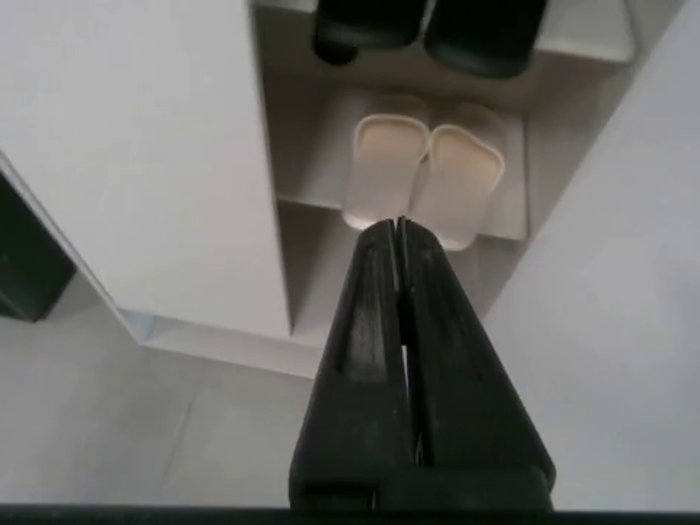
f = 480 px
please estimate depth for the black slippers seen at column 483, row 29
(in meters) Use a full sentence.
Along the camera's viewing axis, the black slippers seen at column 483, row 29 is 0.34 m out.
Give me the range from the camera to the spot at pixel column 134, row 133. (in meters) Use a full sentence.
Relative to the camera, the spot at pixel column 134, row 133 sits at a depth of 0.46 m.
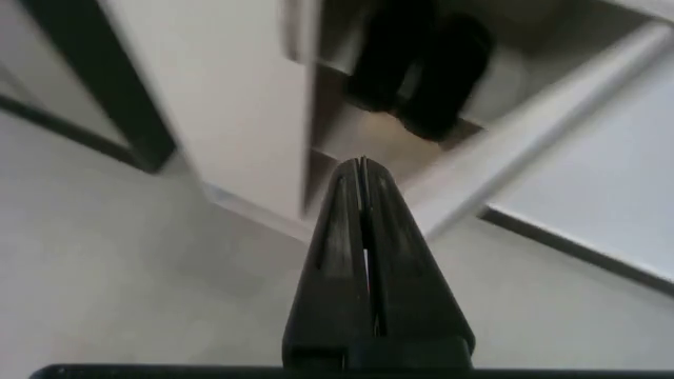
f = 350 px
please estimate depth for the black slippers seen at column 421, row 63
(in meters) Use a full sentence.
Along the camera's viewing axis, the black slippers seen at column 421, row 63 is 0.47 m out.
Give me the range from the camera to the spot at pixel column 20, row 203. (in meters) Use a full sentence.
Relative to the camera, the spot at pixel column 20, row 203 sits at a depth of 0.95 m.
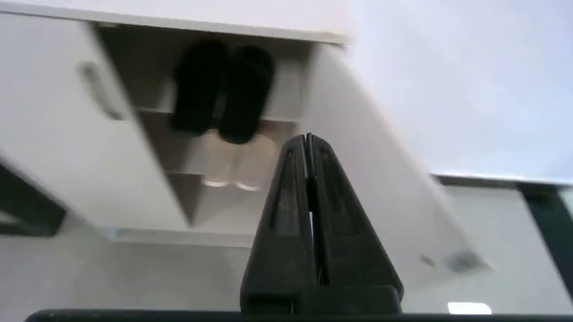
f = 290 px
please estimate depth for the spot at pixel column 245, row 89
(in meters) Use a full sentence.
Along the camera's viewing axis, the spot at pixel column 245, row 89 is 0.53 m out.
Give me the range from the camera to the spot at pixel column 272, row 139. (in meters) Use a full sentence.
Relative to the camera, the spot at pixel column 272, row 139 sits at a depth of 0.75 m.
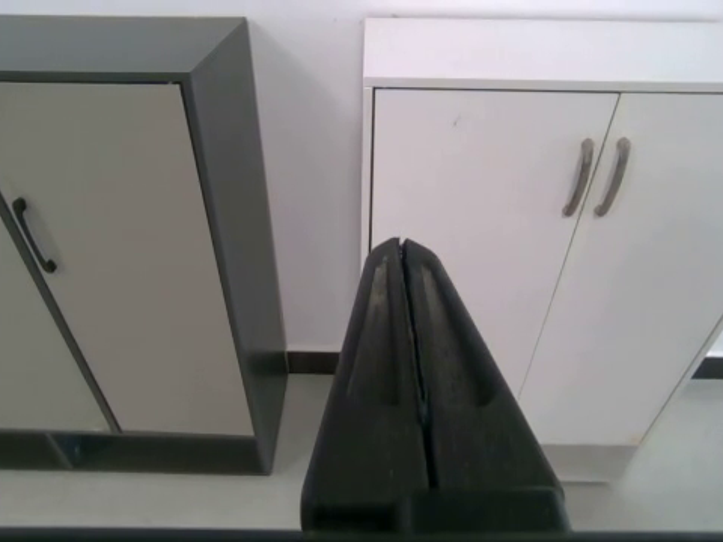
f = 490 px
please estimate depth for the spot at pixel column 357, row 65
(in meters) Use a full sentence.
Along the camera's viewing axis, the spot at pixel column 357, row 65 is 0.74 m out.
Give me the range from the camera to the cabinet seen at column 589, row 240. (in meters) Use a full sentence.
Relative to the camera, the cabinet seen at column 589, row 240 sits at a depth of 0.59 m.
